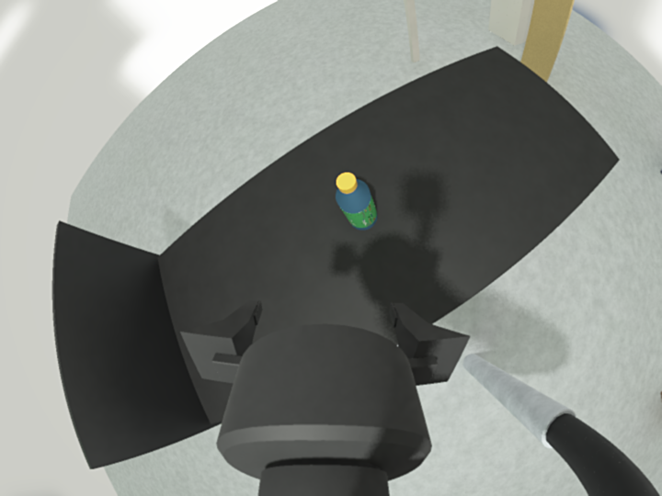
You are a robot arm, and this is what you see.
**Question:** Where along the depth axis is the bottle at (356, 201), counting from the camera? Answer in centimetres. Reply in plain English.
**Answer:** The camera is separated from the bottle at (356, 201) by 40.5 cm.

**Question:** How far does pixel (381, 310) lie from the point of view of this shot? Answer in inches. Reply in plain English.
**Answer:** Pixel (381, 310) sits 18.3 in from the camera.

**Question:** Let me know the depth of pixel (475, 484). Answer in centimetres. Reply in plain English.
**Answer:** From the lens, pixel (475, 484) is about 83.8 cm away.

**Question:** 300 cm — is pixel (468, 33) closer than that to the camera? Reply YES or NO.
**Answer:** YES

